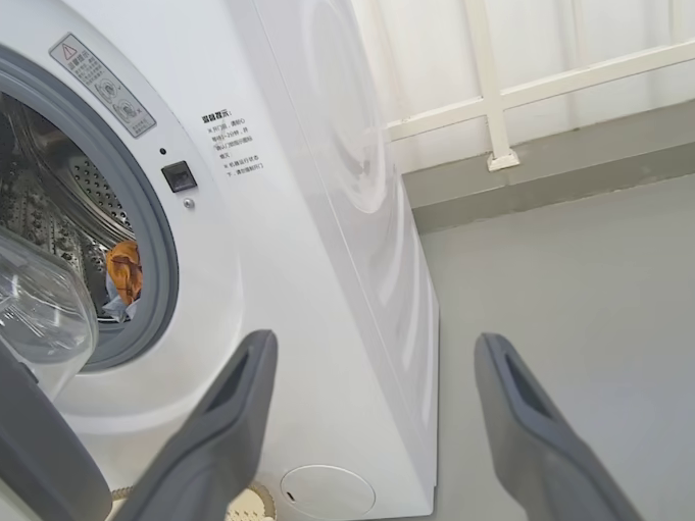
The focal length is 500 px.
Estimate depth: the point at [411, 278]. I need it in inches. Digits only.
26.3
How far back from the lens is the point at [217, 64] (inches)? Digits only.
12.8
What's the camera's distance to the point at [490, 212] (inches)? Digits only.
42.3
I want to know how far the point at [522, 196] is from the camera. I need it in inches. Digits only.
41.3
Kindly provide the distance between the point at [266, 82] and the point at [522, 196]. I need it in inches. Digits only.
32.4
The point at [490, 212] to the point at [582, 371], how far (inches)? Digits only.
19.4
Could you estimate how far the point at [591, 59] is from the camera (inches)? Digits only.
40.2
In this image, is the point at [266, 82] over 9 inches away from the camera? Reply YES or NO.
YES
